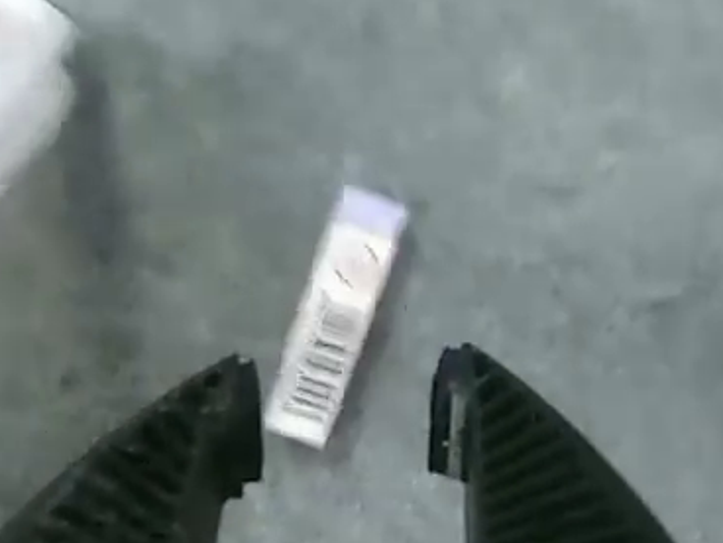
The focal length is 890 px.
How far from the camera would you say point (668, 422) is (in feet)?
0.727

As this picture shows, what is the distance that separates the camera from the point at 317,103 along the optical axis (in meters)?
0.217

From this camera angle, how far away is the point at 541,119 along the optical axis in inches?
8.63

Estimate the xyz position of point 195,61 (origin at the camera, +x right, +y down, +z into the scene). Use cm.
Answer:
(-4.0, -5.1, 21.6)

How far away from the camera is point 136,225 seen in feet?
0.707

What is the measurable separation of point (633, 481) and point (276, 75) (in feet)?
0.433

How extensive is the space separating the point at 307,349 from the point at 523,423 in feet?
0.309

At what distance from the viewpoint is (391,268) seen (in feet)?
0.716

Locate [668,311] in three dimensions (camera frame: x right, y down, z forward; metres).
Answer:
(0.075, 0.010, 0.221)

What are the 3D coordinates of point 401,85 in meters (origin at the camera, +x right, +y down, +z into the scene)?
(0.010, -0.045, 0.218)

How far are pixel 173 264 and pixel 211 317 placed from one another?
16 millimetres

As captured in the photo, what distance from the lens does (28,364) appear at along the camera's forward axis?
0.215 metres

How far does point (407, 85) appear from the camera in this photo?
21.8 cm

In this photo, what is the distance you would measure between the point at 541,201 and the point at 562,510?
12.9 centimetres

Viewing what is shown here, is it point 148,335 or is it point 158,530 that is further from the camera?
point 148,335

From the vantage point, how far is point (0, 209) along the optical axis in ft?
0.703

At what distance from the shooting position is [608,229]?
220 millimetres

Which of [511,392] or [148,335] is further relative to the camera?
[148,335]

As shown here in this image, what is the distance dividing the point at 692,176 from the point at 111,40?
14.5 cm

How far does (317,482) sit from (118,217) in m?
0.081

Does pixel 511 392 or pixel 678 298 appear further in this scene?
pixel 678 298

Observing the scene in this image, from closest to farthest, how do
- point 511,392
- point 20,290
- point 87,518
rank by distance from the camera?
point 87,518, point 511,392, point 20,290

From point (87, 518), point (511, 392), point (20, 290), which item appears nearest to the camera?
point (87, 518)
